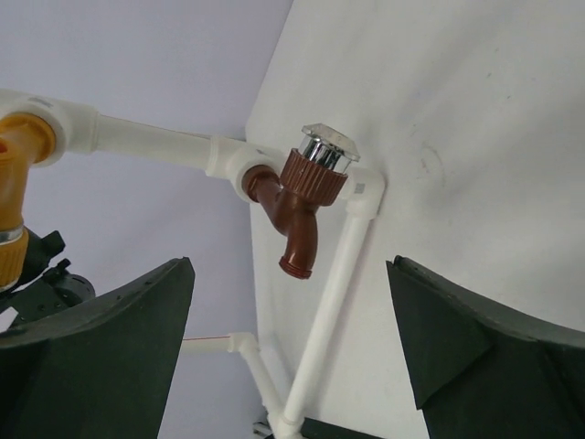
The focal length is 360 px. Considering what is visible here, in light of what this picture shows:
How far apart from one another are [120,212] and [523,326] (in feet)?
3.063

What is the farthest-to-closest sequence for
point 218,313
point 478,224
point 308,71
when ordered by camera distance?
1. point 218,313
2. point 308,71
3. point 478,224

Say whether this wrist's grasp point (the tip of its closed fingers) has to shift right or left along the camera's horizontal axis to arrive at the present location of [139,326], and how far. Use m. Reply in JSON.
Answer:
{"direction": "left", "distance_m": 0.041}

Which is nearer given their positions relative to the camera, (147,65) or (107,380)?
(107,380)

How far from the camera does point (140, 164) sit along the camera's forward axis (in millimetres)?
943

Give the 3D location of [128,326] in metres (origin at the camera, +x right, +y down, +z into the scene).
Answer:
(-0.042, 0.028, 0.091)

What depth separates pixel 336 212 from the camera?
1.517ft

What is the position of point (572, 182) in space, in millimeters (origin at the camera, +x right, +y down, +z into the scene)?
(160, -21, 199)

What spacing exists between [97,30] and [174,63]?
0.494 feet

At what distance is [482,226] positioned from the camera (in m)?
0.254

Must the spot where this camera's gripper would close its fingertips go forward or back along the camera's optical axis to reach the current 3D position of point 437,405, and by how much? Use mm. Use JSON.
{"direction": "back", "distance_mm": 50}

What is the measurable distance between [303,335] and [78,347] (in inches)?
19.50

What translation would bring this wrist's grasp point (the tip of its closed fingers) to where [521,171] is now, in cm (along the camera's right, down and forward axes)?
(15.1, -4.8, 7.9)

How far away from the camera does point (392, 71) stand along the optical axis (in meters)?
0.366

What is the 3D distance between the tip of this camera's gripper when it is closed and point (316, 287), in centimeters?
36.8

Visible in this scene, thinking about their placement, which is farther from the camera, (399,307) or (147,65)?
(147,65)

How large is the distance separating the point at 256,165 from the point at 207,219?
0.680 meters

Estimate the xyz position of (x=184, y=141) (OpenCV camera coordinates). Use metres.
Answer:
(-0.088, -0.064, 0.293)

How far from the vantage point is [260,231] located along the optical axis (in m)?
0.785

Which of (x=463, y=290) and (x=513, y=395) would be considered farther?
(x=463, y=290)

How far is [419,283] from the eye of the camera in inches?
4.47

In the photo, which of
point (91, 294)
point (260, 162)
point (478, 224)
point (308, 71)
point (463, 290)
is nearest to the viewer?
point (463, 290)

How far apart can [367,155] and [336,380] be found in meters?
0.274

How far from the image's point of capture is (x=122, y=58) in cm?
74.7

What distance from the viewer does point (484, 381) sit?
0.075 m

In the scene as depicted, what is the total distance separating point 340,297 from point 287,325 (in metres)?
0.224

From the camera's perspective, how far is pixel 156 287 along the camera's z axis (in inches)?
4.34
